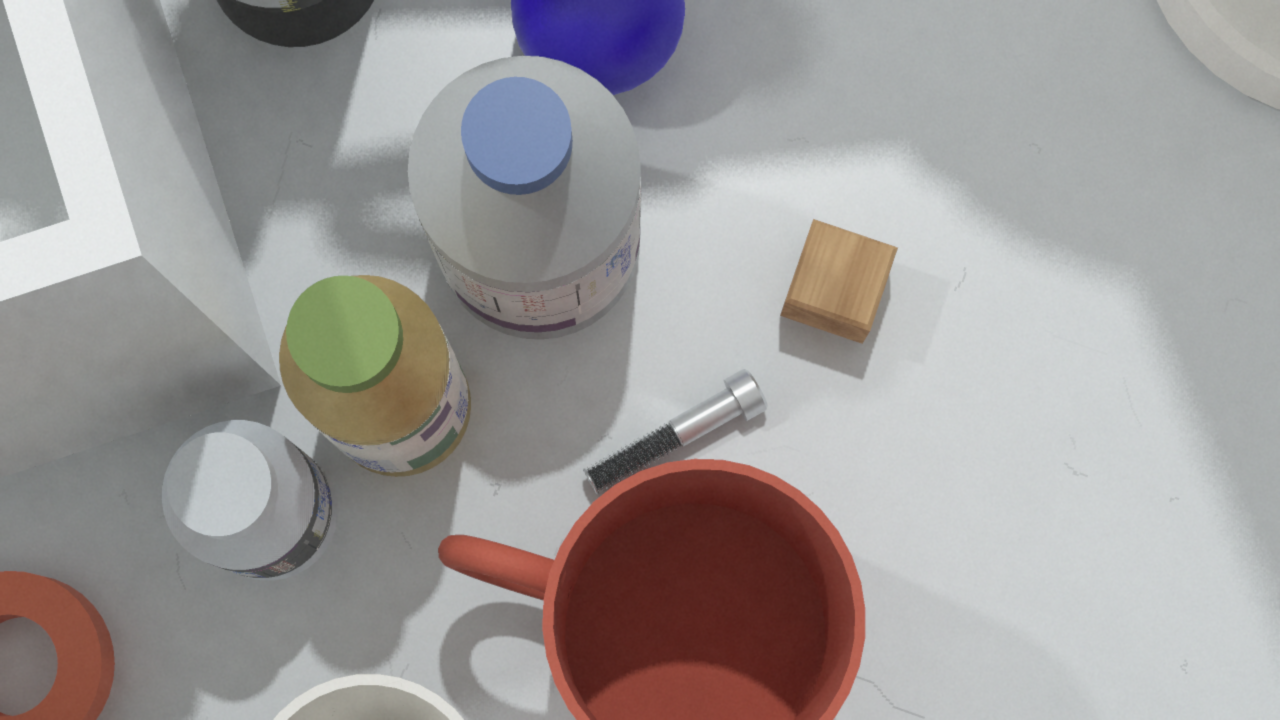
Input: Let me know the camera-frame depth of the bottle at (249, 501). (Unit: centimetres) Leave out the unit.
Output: 67.5
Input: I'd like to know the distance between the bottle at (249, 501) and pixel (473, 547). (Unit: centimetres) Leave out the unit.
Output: 6.6
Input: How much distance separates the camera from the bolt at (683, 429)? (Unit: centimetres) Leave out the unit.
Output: 76.0
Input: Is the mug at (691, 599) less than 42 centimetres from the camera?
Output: no
